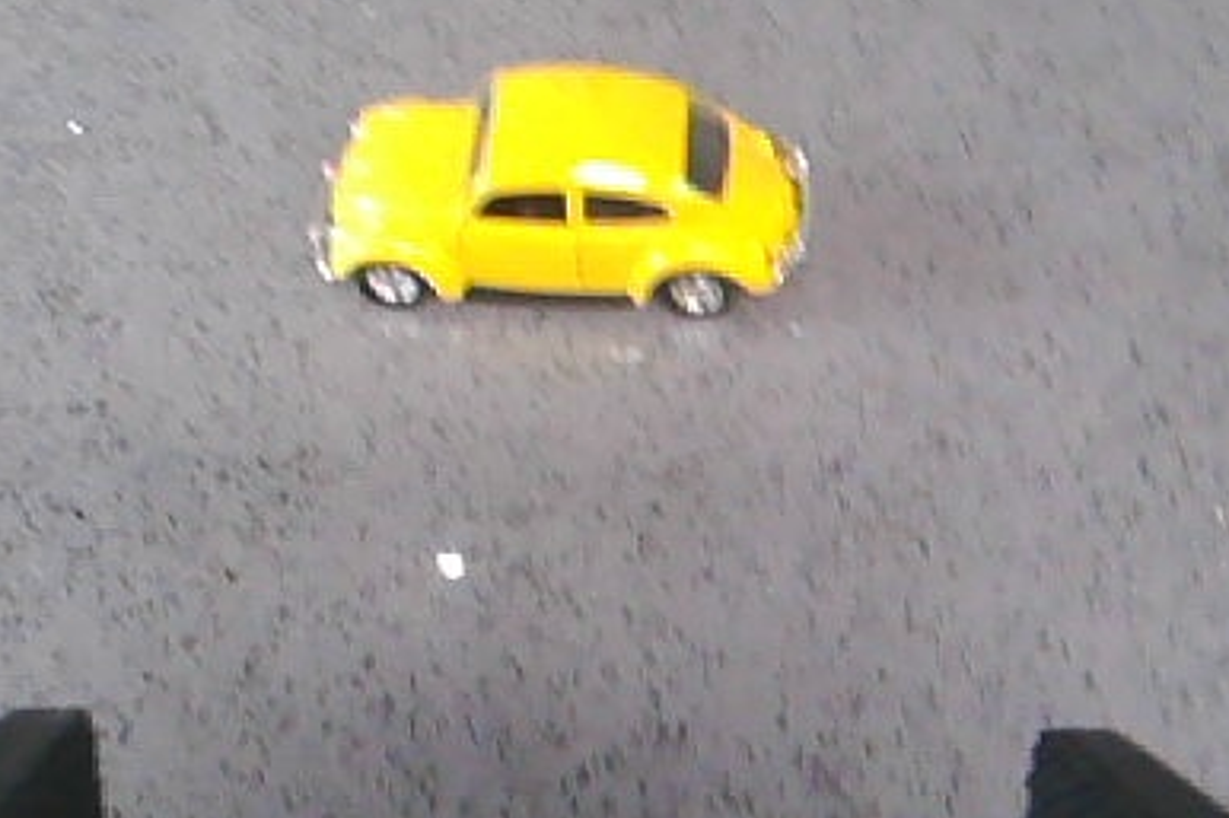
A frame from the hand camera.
Operator: What would you say the width of the small rounded toy beetle car located at (587, 179) is?
A. 2.6cm
B. 9.5cm
C. 1.3cm
D. 4.9cm
Robot: D.
Operator: What's the z-distance of the small rounded toy beetle car located at (587, 179) from the camera?
A. 207.0cm
B. 61.0cm
C. 112.3cm
D. 33.1cm
Robot: D.
Operator: Next: overall length of the small rounded toy beetle car located at (587, 179).
A. 2.8cm
B. 5.5cm
C. 10.9cm
Robot: C.
